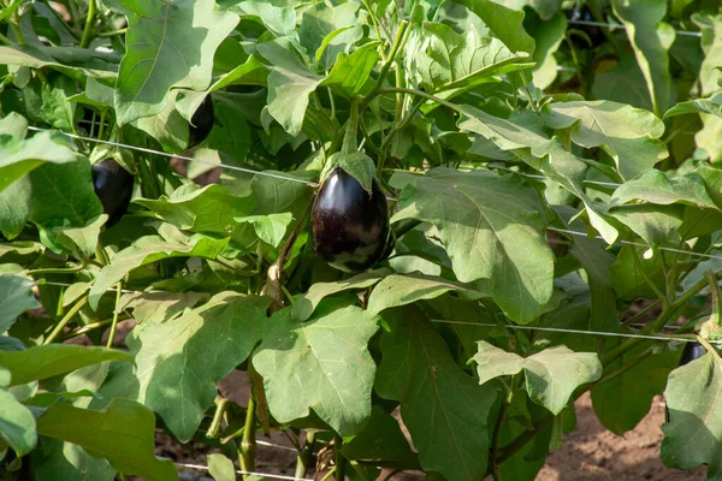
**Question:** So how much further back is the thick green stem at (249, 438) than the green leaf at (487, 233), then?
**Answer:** 1 foot.

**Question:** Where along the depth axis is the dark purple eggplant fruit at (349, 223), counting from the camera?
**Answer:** Its depth is about 6 feet.

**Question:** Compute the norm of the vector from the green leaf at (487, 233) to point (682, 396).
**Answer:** Looks like 1 foot.

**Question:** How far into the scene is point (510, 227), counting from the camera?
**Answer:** Approximately 7 feet.

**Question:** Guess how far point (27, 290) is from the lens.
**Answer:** 6 feet, roughly.

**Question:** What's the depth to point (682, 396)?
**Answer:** That's 7 feet.

